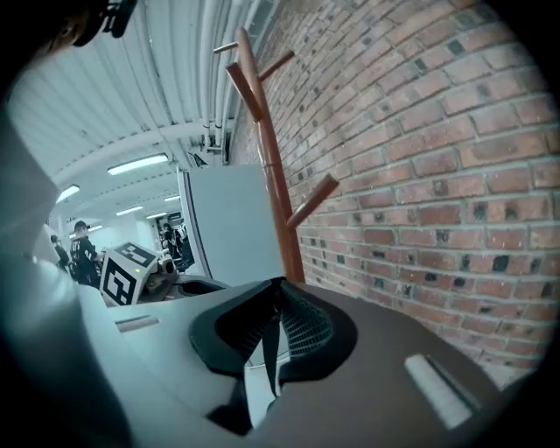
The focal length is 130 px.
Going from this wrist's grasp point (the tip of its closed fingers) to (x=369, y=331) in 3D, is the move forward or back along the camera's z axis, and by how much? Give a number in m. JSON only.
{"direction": "back", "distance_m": 0.064}

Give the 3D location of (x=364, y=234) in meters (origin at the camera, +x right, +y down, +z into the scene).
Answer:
(0.290, 0.047, 0.411)

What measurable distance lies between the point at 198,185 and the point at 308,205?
692 mm

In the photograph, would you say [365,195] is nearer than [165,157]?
Yes

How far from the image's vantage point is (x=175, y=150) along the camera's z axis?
83.99 inches

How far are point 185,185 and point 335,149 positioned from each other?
0.731m

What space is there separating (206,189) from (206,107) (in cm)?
125.6

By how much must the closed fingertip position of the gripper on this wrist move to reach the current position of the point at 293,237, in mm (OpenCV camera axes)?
(25, -28, 82)

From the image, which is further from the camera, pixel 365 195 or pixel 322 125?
pixel 322 125

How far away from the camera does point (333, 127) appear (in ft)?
1.310

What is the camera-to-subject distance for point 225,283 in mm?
671

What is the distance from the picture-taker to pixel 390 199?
30.7 cm

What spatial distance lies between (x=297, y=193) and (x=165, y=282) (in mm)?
677

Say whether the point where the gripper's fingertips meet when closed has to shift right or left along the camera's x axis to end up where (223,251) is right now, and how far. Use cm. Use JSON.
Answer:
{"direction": "left", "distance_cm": 30.7}

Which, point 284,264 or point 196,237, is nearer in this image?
point 284,264

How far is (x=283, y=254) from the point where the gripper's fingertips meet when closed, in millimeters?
87

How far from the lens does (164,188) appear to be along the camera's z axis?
12.018 feet

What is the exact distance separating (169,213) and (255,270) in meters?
6.187

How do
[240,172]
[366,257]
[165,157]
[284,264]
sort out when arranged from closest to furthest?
[284,264] → [366,257] → [240,172] → [165,157]

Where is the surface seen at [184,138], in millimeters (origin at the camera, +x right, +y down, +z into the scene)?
(-1835, -1554, 1931)

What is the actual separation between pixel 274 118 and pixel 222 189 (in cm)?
55.5

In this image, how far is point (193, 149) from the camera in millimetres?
2246

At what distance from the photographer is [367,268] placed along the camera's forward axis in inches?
16.45

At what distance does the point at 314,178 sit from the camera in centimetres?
57.0

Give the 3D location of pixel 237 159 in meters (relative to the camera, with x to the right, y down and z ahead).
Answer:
(-0.674, -0.947, 1.892)

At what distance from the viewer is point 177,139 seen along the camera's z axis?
73.56 inches

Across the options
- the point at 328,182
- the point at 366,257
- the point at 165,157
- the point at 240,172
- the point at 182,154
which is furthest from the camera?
the point at 182,154
